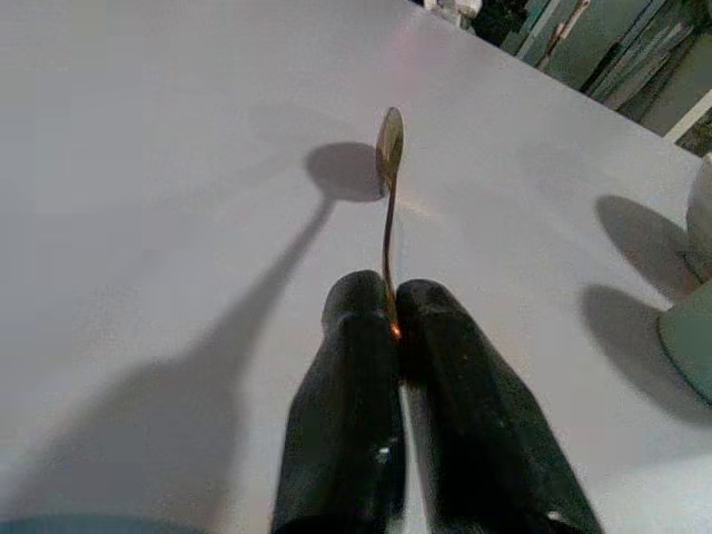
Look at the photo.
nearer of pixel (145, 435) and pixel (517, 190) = pixel (145, 435)
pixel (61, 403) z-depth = 4.0 inches
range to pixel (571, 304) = 8.6 inches
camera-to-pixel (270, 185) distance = 7.2 inches
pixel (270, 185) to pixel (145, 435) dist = 4.3 inches
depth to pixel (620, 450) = 6.5 inches
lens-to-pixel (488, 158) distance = 12.0 inches
